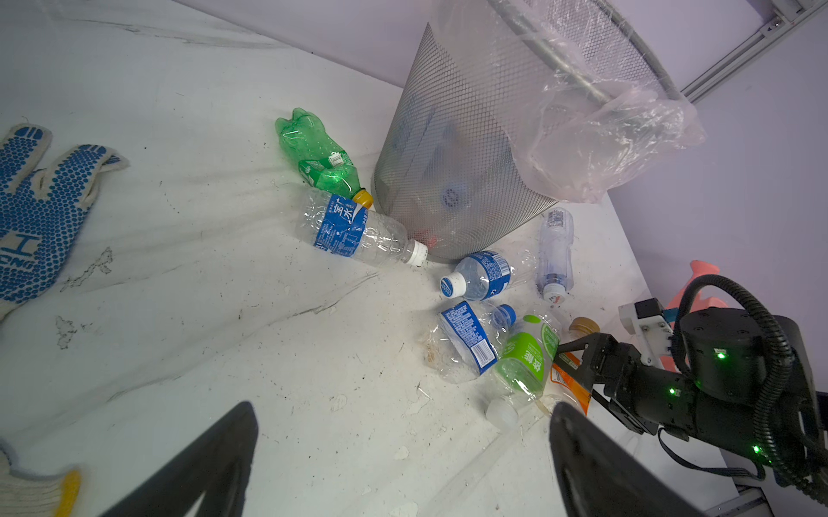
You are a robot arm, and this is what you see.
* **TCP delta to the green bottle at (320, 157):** 0.112 m to the left, 0.020 m up and 0.353 m forward
